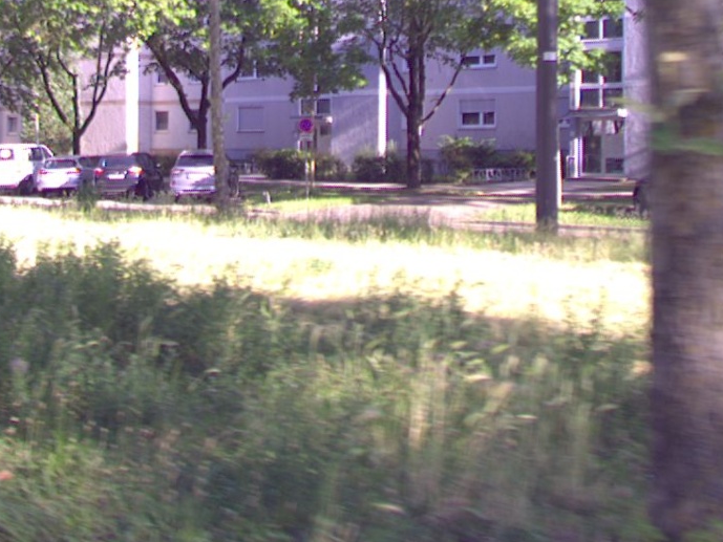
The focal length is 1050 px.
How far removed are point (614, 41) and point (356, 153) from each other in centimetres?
1364

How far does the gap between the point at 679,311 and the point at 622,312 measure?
499 mm

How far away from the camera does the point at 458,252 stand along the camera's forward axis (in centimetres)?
1385

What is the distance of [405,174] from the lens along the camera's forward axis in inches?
1638

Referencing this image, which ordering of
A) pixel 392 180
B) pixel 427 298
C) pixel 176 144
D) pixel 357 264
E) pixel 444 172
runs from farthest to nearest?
pixel 176 144
pixel 444 172
pixel 392 180
pixel 357 264
pixel 427 298

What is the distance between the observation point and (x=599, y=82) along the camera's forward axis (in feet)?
141

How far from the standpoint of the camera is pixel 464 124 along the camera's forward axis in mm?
49003

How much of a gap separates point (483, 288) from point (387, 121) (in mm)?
40591

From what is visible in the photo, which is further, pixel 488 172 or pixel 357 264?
pixel 488 172

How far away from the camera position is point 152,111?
61.0 m

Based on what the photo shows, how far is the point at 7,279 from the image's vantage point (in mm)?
8339

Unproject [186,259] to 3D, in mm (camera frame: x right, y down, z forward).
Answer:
(-2108, -139, 12572)

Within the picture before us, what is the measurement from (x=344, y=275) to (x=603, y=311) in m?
3.02

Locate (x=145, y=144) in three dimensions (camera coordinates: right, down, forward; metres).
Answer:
(-12.85, -7.27, 61.12)

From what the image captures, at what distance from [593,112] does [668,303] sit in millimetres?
34552

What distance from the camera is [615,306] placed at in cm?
899

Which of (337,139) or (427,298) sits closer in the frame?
(427,298)

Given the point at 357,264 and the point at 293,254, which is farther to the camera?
the point at 293,254

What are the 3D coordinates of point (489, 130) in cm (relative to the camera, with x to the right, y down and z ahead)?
(581, -629, 4799)

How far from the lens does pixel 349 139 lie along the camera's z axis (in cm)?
5056

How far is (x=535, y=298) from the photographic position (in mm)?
9509

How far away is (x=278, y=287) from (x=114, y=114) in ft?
173

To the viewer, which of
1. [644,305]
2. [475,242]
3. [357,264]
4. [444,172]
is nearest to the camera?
[644,305]
